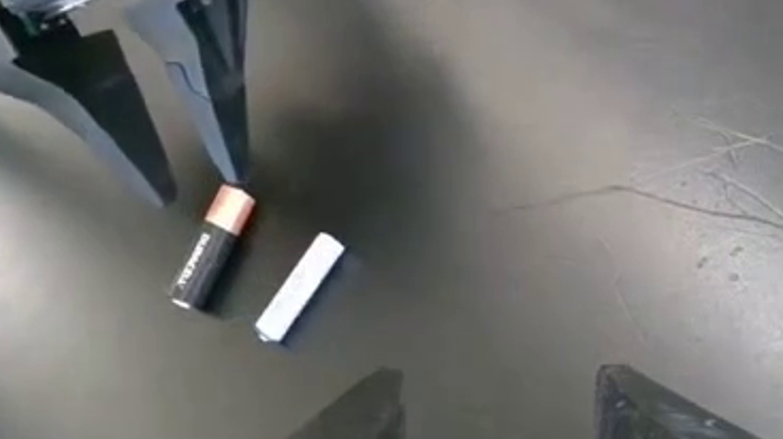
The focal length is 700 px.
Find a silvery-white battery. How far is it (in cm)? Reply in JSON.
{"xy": [306, 278], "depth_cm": 24.8}
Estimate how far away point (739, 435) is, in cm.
7.9
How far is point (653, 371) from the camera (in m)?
0.197
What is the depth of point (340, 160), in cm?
26.9
